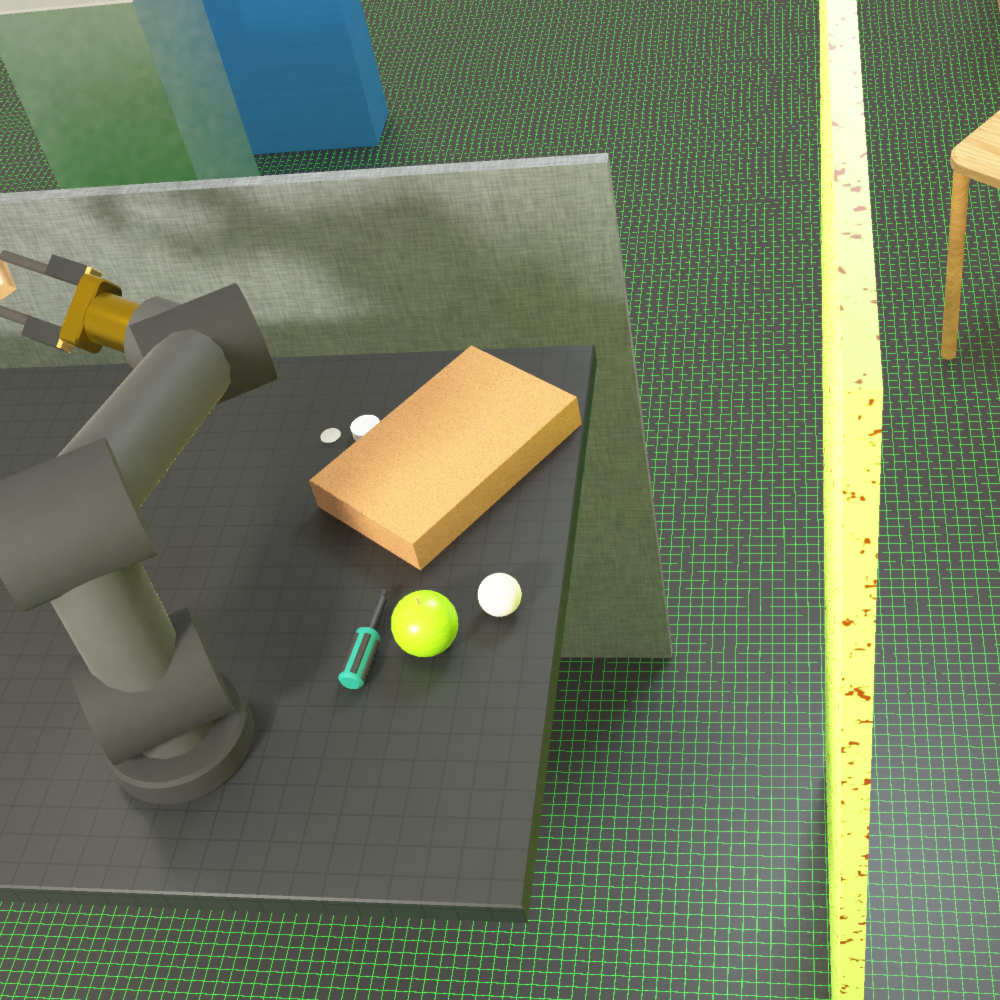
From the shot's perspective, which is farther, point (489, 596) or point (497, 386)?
point (497, 386)

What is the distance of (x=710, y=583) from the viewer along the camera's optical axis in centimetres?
259.2

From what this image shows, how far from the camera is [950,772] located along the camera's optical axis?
2.261 meters

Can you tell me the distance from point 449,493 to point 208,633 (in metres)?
0.285

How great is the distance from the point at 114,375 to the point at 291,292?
0.955 feet

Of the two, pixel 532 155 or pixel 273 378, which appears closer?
pixel 273 378

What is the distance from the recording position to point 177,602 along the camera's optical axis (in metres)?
1.548

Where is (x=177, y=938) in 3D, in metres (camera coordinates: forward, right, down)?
(2.282, -0.498, 0.678)

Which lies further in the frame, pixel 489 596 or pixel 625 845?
pixel 625 845

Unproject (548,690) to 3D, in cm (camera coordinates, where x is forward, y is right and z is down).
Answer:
(139.2, 4.6, 18.0)

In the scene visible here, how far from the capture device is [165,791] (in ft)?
4.440

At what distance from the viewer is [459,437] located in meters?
1.588

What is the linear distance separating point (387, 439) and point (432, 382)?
9.6cm

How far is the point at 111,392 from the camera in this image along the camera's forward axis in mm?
1807

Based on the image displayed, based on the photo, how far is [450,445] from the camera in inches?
62.29

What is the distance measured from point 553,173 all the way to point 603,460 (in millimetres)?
502

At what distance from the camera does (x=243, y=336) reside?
4.811 ft
